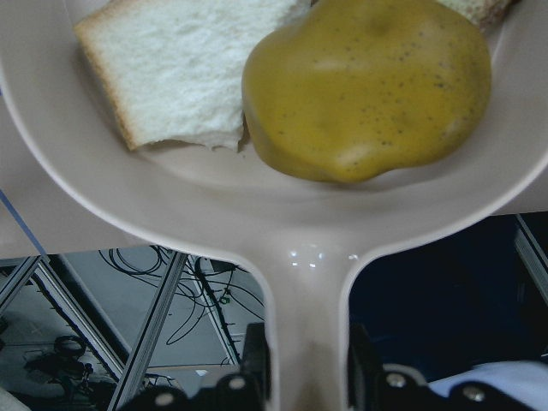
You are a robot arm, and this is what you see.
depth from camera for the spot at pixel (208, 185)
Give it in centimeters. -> 20 centimeters
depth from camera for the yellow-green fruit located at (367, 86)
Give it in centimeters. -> 15 centimeters
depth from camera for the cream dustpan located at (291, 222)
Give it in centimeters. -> 18 centimeters
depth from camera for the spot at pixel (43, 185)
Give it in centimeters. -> 48 centimeters
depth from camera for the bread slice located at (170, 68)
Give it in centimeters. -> 19 centimeters
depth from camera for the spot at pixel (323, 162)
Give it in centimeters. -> 16 centimeters
